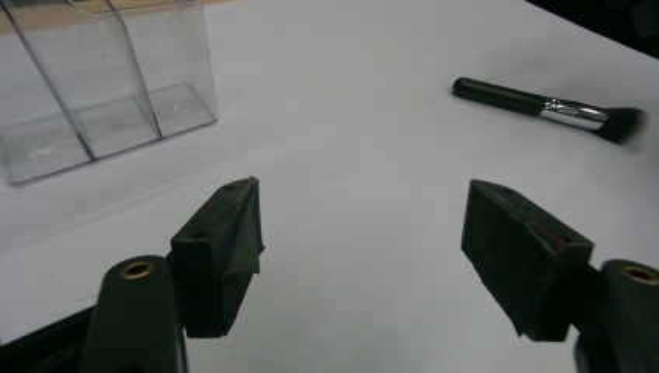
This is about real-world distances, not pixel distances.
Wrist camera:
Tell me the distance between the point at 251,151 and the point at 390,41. Around 231 mm.
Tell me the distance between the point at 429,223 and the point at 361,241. Around 48 mm.
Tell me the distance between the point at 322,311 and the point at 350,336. Around 18 mm.
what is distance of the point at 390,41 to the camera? The depth is 371 mm.
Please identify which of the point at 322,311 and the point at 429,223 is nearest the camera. That's the point at 322,311.
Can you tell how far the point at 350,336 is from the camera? About 159 mm.
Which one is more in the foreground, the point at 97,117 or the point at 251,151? It looks like the point at 97,117 is nearer.
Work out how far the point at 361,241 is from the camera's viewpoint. The point at 361,241 sits about 195 mm away.
